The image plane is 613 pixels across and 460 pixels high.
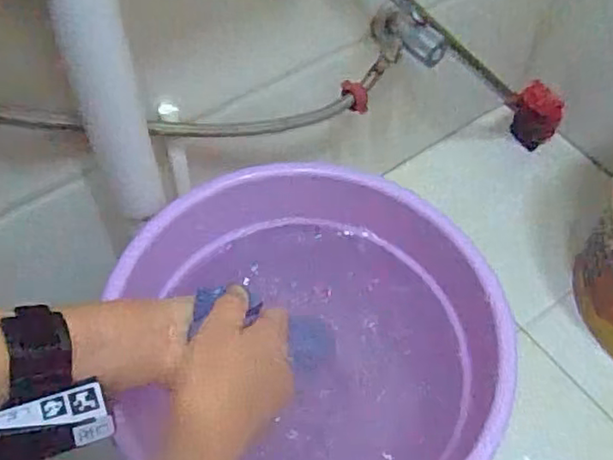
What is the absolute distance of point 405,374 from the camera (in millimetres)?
558

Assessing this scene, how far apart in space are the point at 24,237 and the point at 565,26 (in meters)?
0.737

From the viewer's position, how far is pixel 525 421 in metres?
0.778

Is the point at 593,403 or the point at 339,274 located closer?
the point at 339,274

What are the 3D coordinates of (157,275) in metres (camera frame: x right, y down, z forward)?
(-0.137, 0.042, 0.573)

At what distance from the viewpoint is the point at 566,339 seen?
0.817 metres

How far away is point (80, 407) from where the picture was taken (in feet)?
1.156

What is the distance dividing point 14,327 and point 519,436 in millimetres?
621

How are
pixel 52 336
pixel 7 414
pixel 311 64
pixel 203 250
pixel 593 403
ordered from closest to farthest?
1. pixel 7 414
2. pixel 52 336
3. pixel 203 250
4. pixel 311 64
5. pixel 593 403

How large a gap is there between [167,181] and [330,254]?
7.09 inches

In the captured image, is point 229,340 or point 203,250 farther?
point 203,250

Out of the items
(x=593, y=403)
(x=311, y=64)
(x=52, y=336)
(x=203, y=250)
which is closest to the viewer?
(x=52, y=336)

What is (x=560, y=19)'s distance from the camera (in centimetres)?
86.7

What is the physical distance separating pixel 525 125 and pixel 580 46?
13.2 centimetres

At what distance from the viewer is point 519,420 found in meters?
0.778

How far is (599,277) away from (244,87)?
0.478 m

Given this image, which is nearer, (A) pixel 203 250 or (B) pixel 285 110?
(A) pixel 203 250

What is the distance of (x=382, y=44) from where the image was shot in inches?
26.84

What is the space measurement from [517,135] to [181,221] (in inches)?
24.17

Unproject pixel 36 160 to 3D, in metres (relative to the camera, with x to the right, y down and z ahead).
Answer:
(-0.227, -0.058, 0.527)

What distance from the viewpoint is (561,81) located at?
0.919m

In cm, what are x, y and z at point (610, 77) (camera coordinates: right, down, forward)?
(42.3, -21.1, 88.9)

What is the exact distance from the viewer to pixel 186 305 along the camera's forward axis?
0.445 metres
